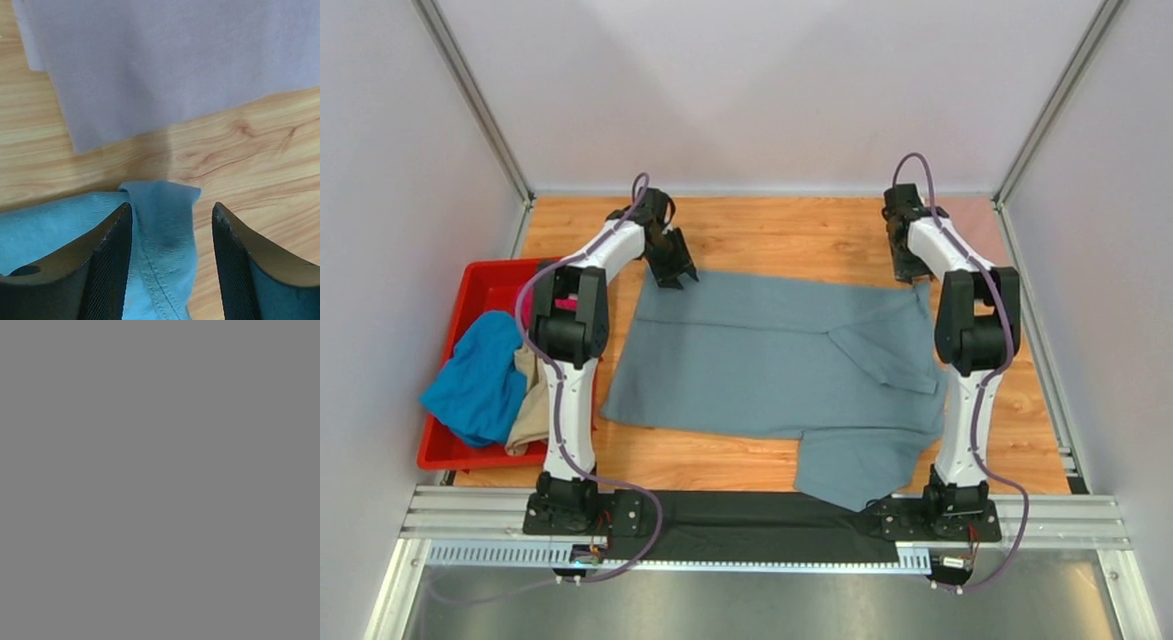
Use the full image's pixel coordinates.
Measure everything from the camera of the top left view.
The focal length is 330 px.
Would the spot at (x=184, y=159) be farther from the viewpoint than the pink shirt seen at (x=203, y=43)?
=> yes
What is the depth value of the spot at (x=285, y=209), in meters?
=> I'd say 0.238 m.
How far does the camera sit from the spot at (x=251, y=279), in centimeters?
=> 7.3 cm from the camera.
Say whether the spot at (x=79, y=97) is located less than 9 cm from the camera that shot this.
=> no
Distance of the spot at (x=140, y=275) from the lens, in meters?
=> Roughly 0.183 m.
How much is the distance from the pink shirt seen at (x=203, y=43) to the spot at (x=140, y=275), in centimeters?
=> ~12.7 cm
